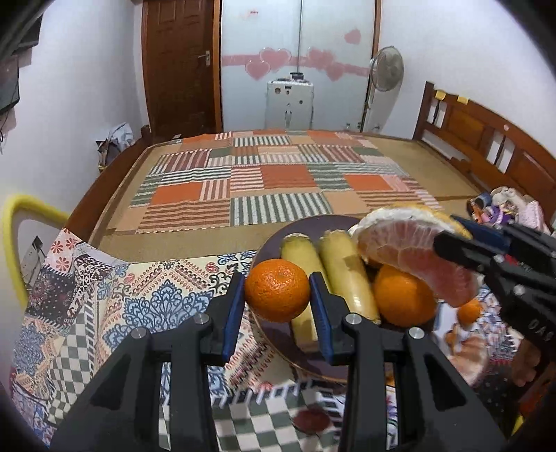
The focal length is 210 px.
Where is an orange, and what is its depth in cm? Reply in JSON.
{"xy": [277, 286], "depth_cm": 10.1}
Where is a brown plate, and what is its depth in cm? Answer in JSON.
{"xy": [313, 226], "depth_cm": 24.9}
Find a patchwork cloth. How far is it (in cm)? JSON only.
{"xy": [261, 176], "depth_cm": 73.6}
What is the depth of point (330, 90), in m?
1.71
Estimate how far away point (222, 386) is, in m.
0.13
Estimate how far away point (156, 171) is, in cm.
77.2
